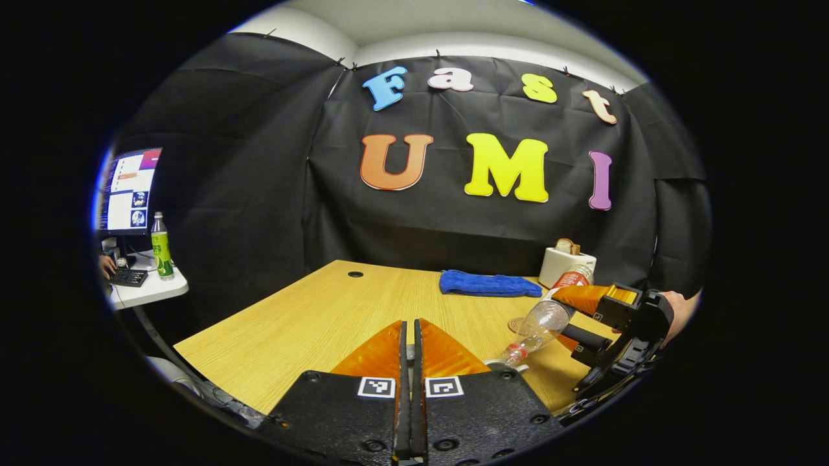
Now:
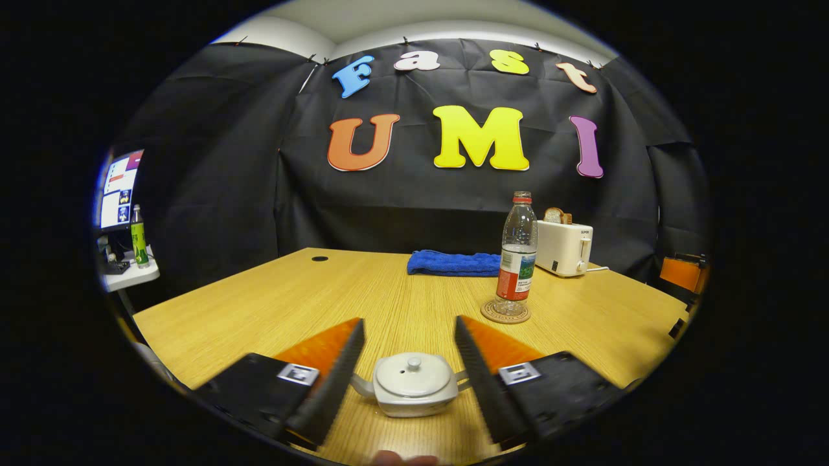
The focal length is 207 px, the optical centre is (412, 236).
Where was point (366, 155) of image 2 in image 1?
[400, 175]
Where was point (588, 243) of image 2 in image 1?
[591, 271]
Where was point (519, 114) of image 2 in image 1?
[545, 147]
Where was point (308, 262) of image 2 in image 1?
[346, 278]
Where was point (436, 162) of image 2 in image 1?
[467, 189]
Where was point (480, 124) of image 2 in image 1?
[509, 155]
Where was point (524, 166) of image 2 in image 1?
[544, 198]
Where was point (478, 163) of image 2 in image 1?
[504, 193]
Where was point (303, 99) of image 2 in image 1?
[332, 106]
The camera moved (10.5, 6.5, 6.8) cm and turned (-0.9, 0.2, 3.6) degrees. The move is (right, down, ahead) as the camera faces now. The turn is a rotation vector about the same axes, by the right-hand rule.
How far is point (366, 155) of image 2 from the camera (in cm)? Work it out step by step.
Same point in image 1: (400, 175)
Lens distortion: too large to triangulate
Depth by eye ~ 73.2 cm
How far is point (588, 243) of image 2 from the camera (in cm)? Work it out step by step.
Same point in image 1: (591, 271)
Lens distortion: too large to triangulate
Depth by eye ~ 39.5 cm
